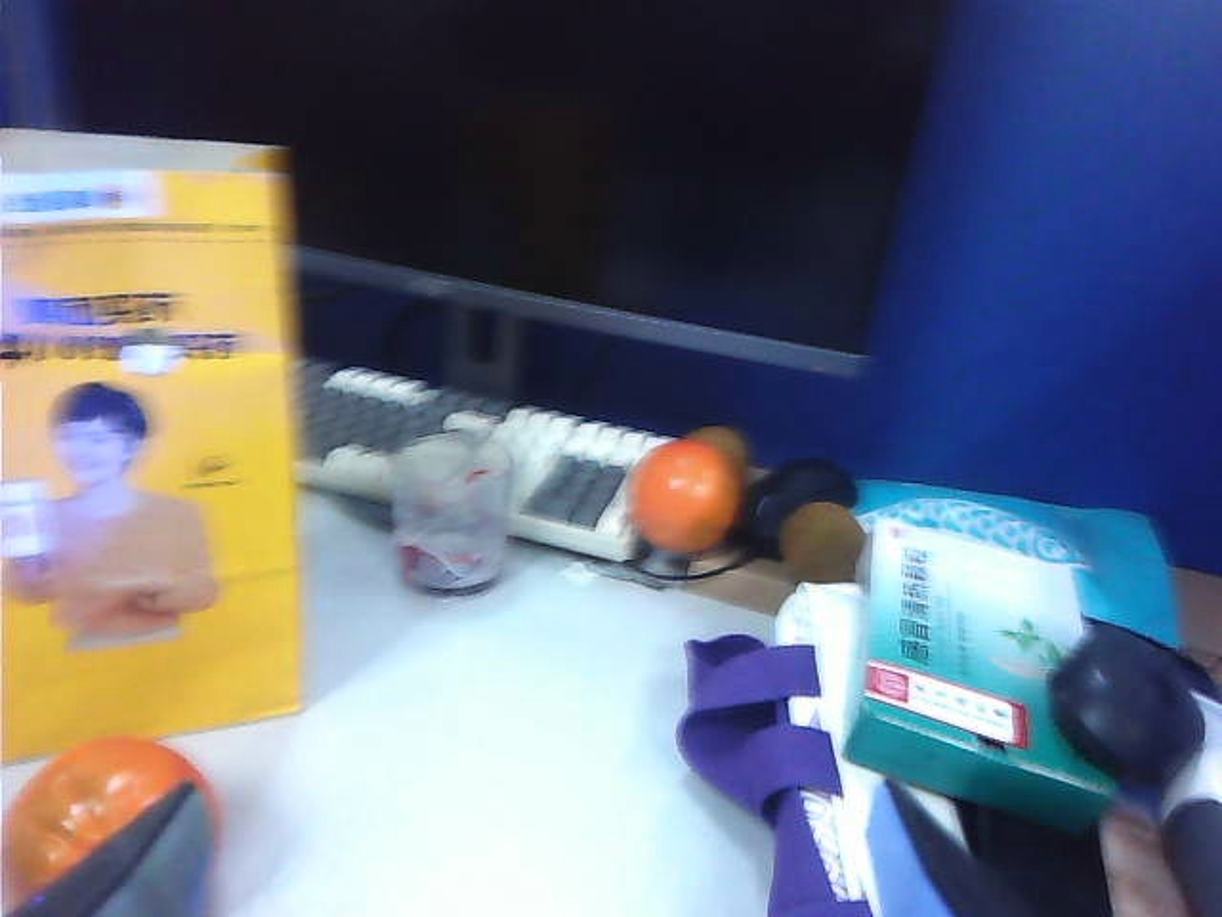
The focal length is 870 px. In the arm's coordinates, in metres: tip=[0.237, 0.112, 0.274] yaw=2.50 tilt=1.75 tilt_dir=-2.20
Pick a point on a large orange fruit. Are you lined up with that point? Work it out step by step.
Large orange fruit: pixel (86, 812)
Spot straight below the gripper: below the image
Error right in the image ≈ -0.171 m
Error up in the image ≈ 0.169 m
Image right, in the arm's axes = (cos(yaw), sin(yaw)) = (cos(2.50), sin(2.50)) = (-0.801, 0.598)
Image up, in the arm's axes = (-sin(yaw), cos(yaw)) = (-0.598, -0.801)
Move = error right * image right + error up * image up = -0.171 * (-0.801, 0.598) + 0.169 * (-0.598, -0.801) = (0.036, -0.238) m
Target = tip + move = (0.237, 0.112) + (0.036, -0.238) = (0.273, -0.126) m
Length of the move = sqrt(0.036^2 + (-0.238)^2) = 0.241 m
Lined up (within 0.02 m)? 0.241 >= 0.02, so no
